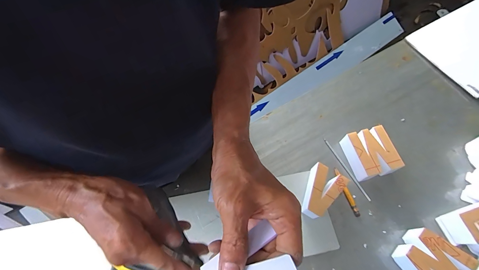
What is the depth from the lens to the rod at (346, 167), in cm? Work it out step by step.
Opposite edges: (323, 139), (370, 201)
Actual span across the line of sight ≈ 14.8 cm
Span in the image = √((370 - 323)² + (201 - 139)²) = 78 px
Focal length ≈ 250 px
Depth = focal length × actual span / span in the image = 250 × 14.8 / 78 = 47.4 cm
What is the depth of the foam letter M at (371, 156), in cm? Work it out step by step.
Opposite edges: (360, 130), (382, 175)
Actual span across the line of sight ≈ 9.4 cm
Span in the image = √((382 - 360)² + (175 - 130)²) = 50 px
Depth = focal length × actual span / span in the image = 250 × 9.4 / 50 = 47.0 cm
